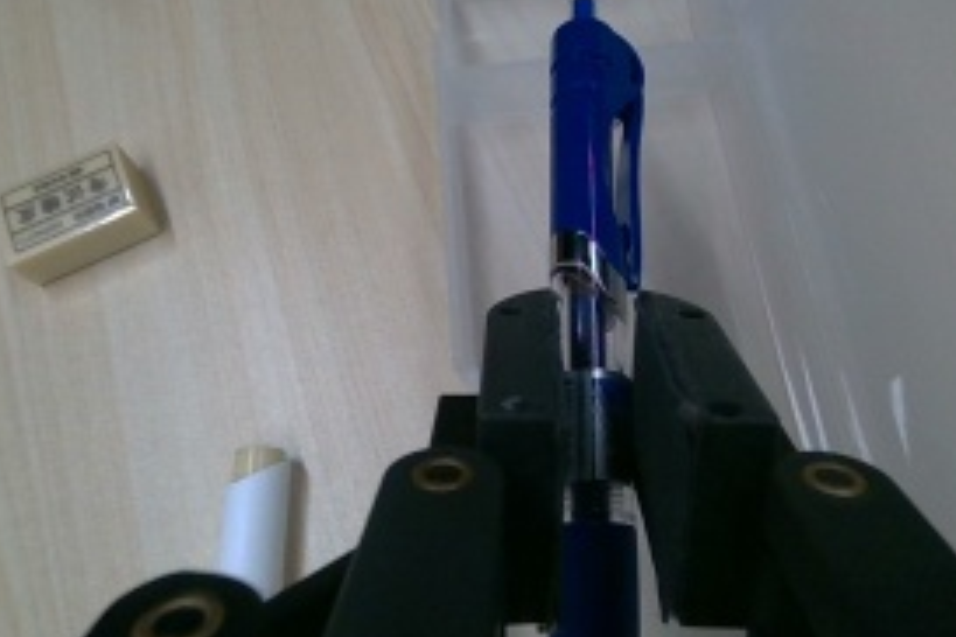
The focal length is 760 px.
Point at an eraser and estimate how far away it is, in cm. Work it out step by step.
Pixel: (82, 211)
Endpoints: (57, 173), (96, 259)
Size in pixels = √((96 - 57)² + (259 - 173)²) = 94 px
Actual size ≈ 2.2 cm
Distance from the camera = focal length × actual size / size in pixels = 760 × 2.2 / 94 = 17.8 cm
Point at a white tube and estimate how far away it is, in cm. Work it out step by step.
Pixel: (257, 495)
Endpoints: (226, 517), (286, 523)
Size in pixels = √((286 - 226)² + (523 - 517)²) = 60 px
Actual size ≈ 1.1 cm
Distance from the camera = focal length × actual size / size in pixels = 760 × 1.1 / 60 = 13.9 cm
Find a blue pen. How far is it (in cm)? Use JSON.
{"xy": [593, 64], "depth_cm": 11.9}
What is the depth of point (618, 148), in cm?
12.1
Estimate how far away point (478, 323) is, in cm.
17.5
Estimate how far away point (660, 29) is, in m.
0.21
